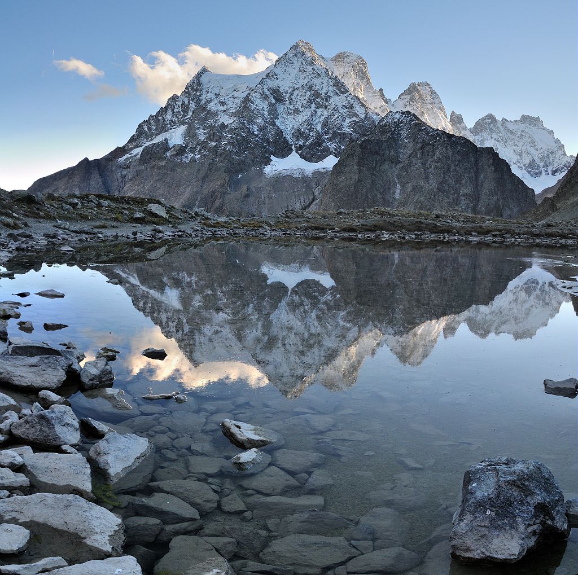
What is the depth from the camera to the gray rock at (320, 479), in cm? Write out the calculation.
Opposite edges: (304, 483), (333, 483)
True size across the line of sight ≈ 27.4 cm
Size in pixels = 333 − 304 = 29 px
Focal length ≈ 470 px
Depth = focal length × true size / size in pixels = 470 × 27.4 / 29 = 444.1 cm
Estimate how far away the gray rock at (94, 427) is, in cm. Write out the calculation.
Opposite edges: (80, 419), (111, 432)
True size across the line of sight ≈ 38.1 cm
Size in pixels = √((111 − 80)² + (432 − 419)²) = 34 px
Depth = focal length × true size / size in pixels = 470 × 38.1 / 34 = 526.7 cm
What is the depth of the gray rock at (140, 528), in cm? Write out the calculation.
Opposite edges: (124, 527), (162, 527)
True size across the line of sight ≈ 30.4 cm
Size in pixels = 162 − 124 = 38 px
Depth = focal length × true size / size in pixels = 470 × 30.4 / 38 = 376.0 cm
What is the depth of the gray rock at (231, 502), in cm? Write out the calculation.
Opposite edges: (220, 506), (246, 506)
True size across the line of sight ≈ 22.9 cm
Size in pixels = 246 − 220 = 26 px
Depth = focal length × true size / size in pixels = 470 × 22.9 / 26 = 414.0 cm
